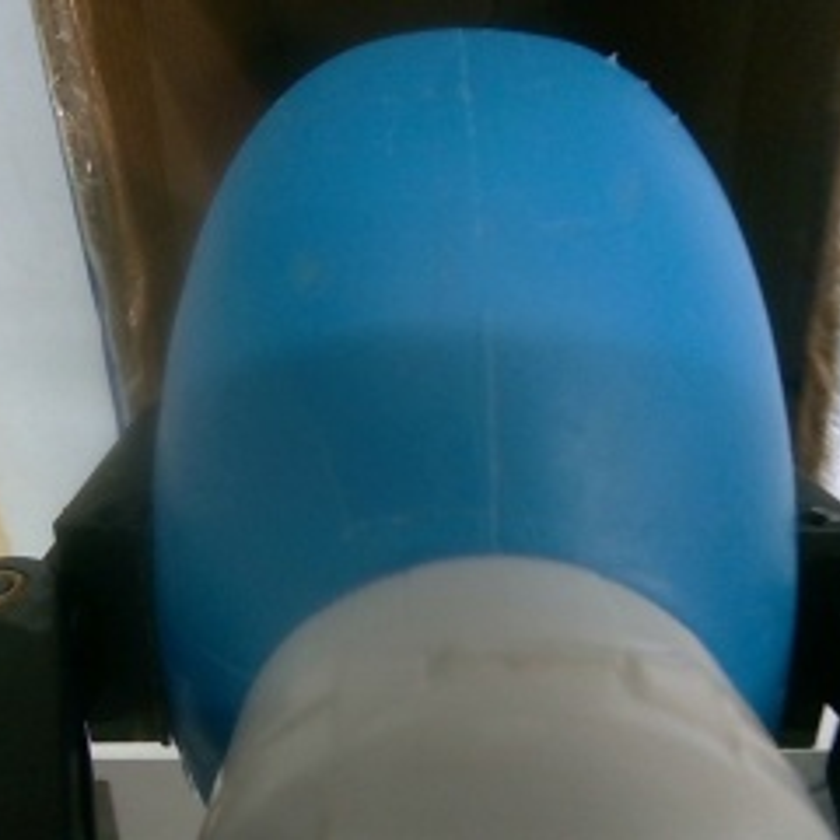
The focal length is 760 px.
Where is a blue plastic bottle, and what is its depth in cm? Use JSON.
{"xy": [470, 379], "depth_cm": 6.6}
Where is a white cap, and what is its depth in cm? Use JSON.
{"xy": [491, 705], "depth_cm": 5.0}
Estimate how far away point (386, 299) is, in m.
0.069
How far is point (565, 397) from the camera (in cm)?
6.6
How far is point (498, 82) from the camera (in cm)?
7.7
